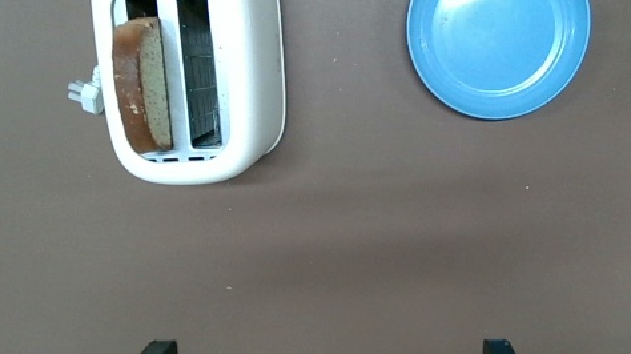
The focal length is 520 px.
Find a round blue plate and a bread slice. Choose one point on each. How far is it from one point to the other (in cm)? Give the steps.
Round blue plate: at (498, 9), depth ≈ 56.5 cm
Bread slice: at (137, 40), depth ≈ 37.4 cm
Offset across the image ≈ 32.1 cm
Depth offset = 56.5 - 37.4 = 19.1 cm
Distance = √(offset across the image² + depth offset²) = √(32.1² + 19.1²) = 37.4 cm
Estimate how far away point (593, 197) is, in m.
0.61
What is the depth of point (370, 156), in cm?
60.3
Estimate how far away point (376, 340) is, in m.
0.65
